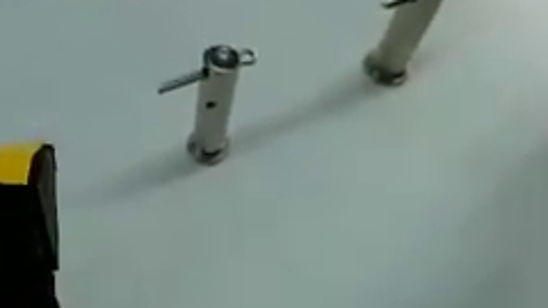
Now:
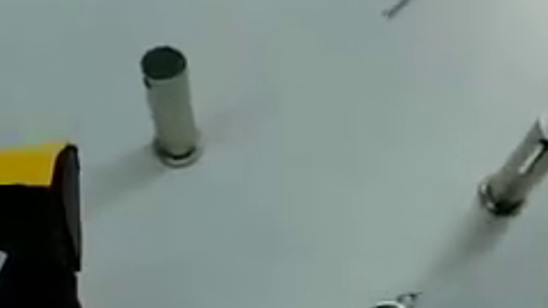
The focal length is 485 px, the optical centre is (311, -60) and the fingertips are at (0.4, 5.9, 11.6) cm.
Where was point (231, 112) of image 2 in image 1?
out of view
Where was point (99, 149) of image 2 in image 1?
out of view
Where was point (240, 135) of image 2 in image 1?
out of view
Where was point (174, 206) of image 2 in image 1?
[100, 10]
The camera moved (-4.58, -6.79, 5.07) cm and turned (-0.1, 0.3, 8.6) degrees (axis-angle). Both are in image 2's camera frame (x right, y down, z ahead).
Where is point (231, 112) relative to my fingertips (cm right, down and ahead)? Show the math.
Same point in image 1: out of view, so can't triangulate
Depth by eye ≈ 24.3 cm
Right of the camera ≈ -4.2 cm
Down from the camera ≈ 9.1 cm
From the fingertips = (right, down, depth) − fingertips = (-4.2, 9.1, 24.3) − (0.4, 5.9, 11.6) = (-4.6, 3.2, 12.7) cm
Would the fingertips close on that exact spot? no
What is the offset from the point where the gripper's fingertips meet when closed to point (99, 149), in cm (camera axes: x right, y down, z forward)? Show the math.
Same point in image 1: out of view, so can't triangulate
Depth by eye ≈ 20.9 cm
Right of the camera ≈ -10.6 cm
Down from the camera ≈ 10.4 cm
From the fingertips = (right, down, depth) − fingertips = (-10.6, 10.4, 20.9) − (0.4, 5.9, 11.6) = (-11.0, 4.5, 9.3) cm
Would the fingertips close on that exact spot? no
